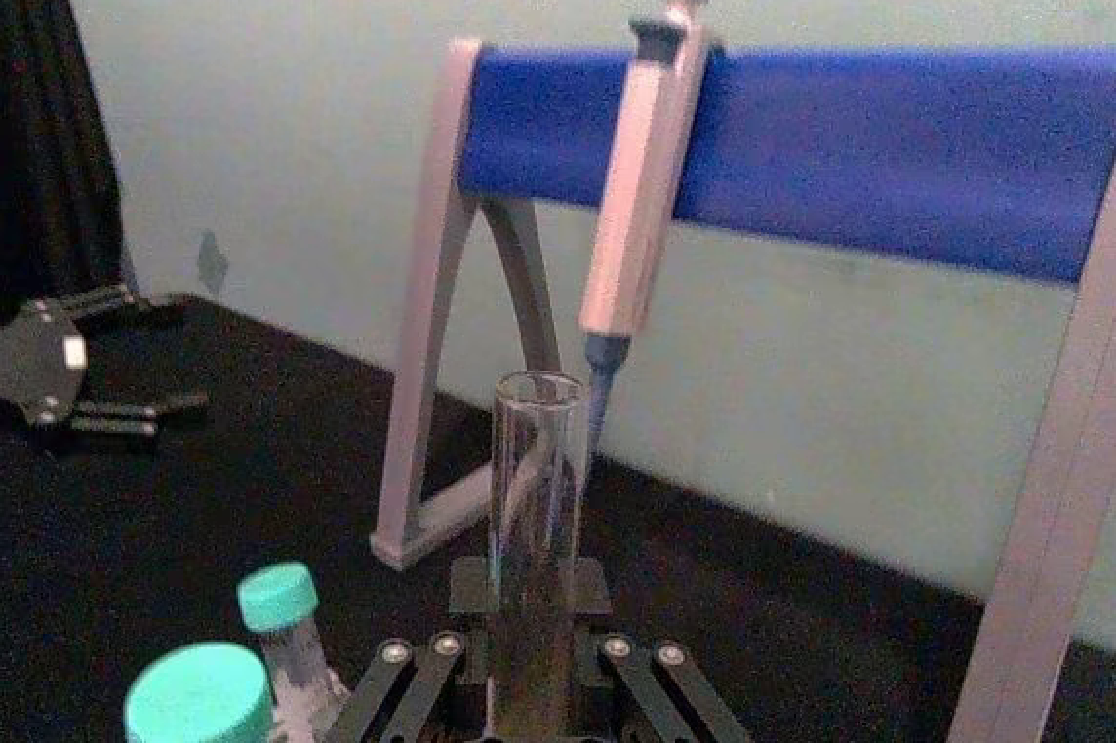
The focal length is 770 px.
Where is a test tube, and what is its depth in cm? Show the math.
Position in the image: (198, 706)
Opposite edges: (126, 730), (270, 721)
Span in pixels = sqrt((270 - 126)**2 + (730 - 721)**2) = 144 px
Real span ~ 3.3 cm
Distance from the camera = focal length * real span / span in pixels = 770 * 3.3 / 144 = 17.6 cm
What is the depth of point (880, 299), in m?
0.38
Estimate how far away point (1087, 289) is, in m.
0.22
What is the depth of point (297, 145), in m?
0.67
